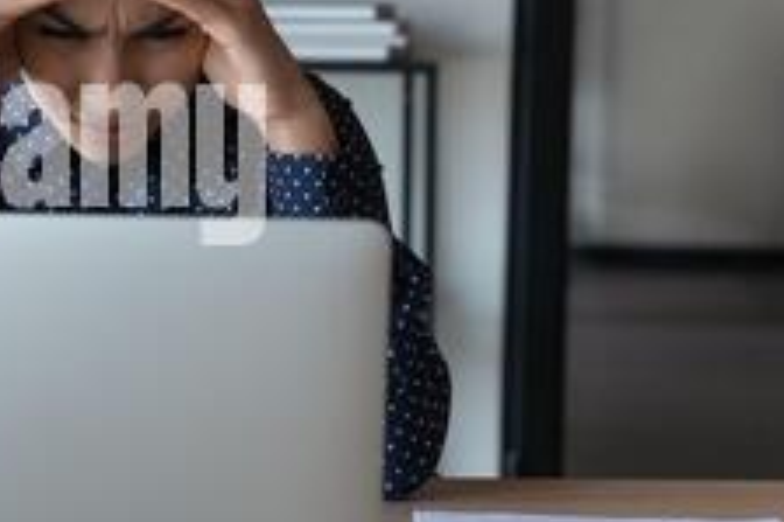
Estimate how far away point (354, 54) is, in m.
3.15
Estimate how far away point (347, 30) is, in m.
3.15
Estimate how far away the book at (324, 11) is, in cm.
316.4
